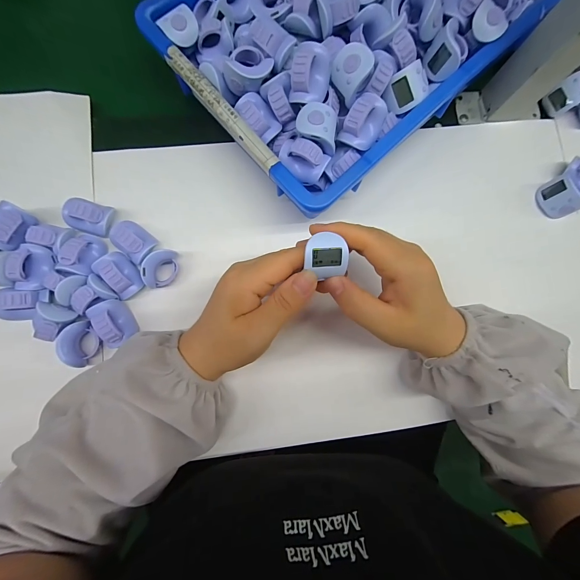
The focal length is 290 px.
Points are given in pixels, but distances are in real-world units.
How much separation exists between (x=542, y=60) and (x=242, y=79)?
10.58 inches

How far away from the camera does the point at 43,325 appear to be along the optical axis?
0.781ft

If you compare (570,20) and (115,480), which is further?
(570,20)

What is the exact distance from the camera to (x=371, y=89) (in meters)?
0.245

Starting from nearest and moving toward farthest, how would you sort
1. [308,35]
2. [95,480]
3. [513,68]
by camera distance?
[95,480]
[308,35]
[513,68]

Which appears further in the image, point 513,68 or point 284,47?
point 513,68

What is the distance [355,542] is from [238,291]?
174 millimetres

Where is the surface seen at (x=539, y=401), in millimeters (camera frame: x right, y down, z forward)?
(188, 84, 219)

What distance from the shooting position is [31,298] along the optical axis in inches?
9.96

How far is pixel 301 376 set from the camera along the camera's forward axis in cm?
28.7

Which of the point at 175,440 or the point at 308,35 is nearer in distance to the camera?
the point at 175,440

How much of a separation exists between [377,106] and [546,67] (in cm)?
16.8

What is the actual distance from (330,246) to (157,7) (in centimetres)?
27.3

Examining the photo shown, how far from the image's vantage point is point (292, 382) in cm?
28.5

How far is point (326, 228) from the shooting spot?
0.202 metres

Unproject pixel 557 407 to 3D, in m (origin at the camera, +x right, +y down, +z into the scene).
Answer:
(0.203, 0.089, 0.220)

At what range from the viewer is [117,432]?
206 mm

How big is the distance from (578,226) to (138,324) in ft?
1.912

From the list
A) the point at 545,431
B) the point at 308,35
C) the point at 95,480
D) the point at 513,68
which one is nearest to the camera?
the point at 95,480

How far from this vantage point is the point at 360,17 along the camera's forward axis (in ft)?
0.799

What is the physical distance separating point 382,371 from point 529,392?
0.367 ft

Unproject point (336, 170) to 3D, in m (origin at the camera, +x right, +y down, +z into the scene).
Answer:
(0.041, -0.105, 0.256)

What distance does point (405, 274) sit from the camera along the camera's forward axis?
0.192 meters
